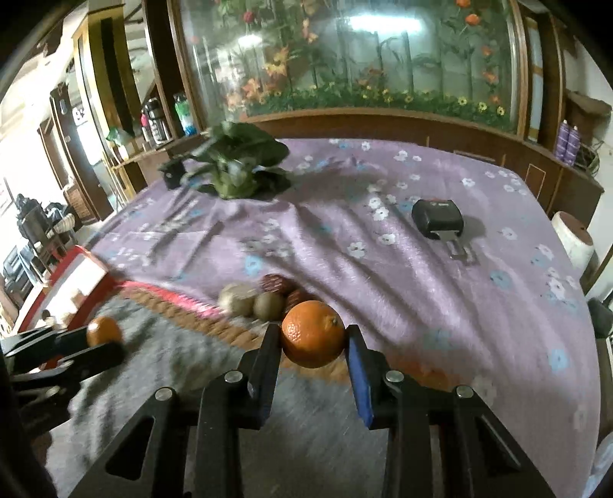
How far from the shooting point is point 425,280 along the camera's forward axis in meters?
0.19

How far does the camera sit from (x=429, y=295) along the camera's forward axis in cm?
17.5

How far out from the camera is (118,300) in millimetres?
207

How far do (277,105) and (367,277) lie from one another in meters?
1.23

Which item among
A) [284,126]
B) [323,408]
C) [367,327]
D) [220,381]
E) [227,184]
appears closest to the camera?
[220,381]

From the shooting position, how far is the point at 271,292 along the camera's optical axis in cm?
17.4

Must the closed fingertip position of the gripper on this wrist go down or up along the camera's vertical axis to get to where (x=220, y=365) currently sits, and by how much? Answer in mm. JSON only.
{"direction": "down", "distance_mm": 30}

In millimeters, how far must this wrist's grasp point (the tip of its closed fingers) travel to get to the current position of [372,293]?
74

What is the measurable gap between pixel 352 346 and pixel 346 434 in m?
0.06

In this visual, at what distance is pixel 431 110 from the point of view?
0.80 meters

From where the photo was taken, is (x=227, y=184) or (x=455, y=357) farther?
(x=227, y=184)

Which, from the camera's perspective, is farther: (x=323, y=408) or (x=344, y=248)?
(x=344, y=248)

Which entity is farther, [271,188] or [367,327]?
[271,188]

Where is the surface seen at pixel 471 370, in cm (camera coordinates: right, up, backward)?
(11.3, -6.8, -12.5)

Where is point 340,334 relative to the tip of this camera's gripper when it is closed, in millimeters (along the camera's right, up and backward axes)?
(14, 7, 20)

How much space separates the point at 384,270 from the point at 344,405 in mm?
121

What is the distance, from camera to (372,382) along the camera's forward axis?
2.84 inches

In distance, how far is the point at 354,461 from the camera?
0.10 m

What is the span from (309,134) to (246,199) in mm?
973

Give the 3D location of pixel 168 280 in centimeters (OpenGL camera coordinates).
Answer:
(-15.4, -0.9, -22.7)

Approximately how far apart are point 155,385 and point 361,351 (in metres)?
0.16

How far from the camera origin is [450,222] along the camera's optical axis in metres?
0.21

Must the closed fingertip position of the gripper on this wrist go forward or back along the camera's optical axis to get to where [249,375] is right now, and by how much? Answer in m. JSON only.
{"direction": "back", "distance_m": 0.053}

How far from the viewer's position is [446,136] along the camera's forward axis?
33.15 inches

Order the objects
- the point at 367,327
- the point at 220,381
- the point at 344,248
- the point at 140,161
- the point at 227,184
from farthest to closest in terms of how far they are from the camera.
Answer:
1. the point at 140,161
2. the point at 227,184
3. the point at 344,248
4. the point at 367,327
5. the point at 220,381

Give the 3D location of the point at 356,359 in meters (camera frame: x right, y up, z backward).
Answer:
(0.019, -0.035, -0.090)

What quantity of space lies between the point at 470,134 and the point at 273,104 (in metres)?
1.01
